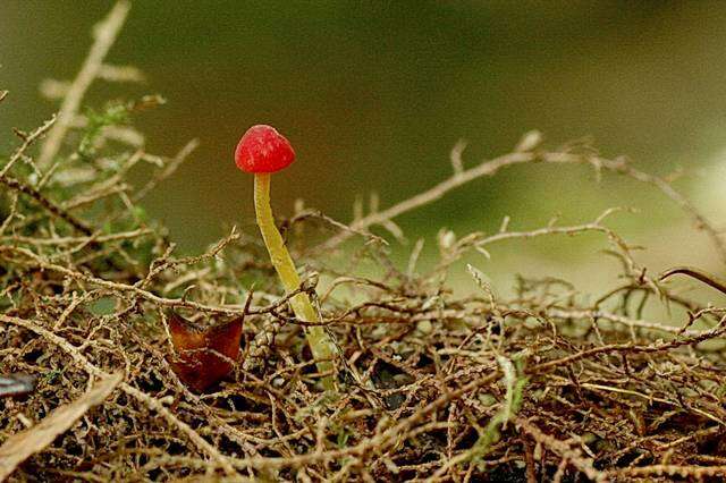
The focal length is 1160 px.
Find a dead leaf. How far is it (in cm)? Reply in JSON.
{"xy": [203, 350], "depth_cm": 15.4}
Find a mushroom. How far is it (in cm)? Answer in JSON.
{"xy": [262, 163], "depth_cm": 15.3}
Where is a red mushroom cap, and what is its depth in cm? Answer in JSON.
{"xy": [263, 150], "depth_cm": 15.3}
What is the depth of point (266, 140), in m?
0.153
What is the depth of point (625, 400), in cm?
16.3
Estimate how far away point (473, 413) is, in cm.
15.4
